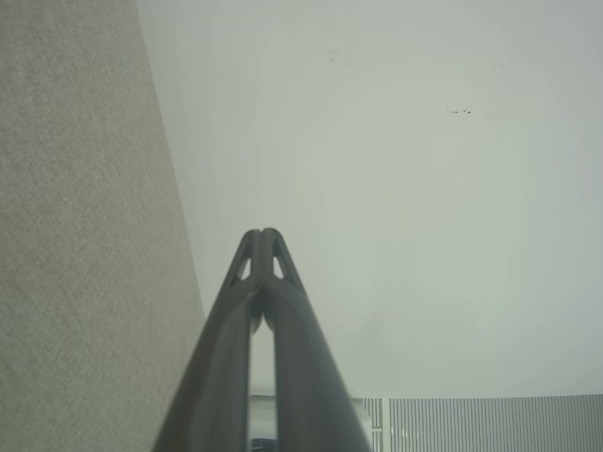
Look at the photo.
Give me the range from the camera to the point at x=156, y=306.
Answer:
31.1 cm.
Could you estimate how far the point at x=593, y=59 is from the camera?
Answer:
54.3 cm.
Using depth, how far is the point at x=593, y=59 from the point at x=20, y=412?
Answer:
87.0 cm.
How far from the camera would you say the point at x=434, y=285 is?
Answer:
86.9 cm.
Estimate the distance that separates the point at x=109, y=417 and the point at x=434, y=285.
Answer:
81.8 cm.
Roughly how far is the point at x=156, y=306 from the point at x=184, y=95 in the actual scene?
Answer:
40.1 cm.
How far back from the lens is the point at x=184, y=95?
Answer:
53.8 cm.
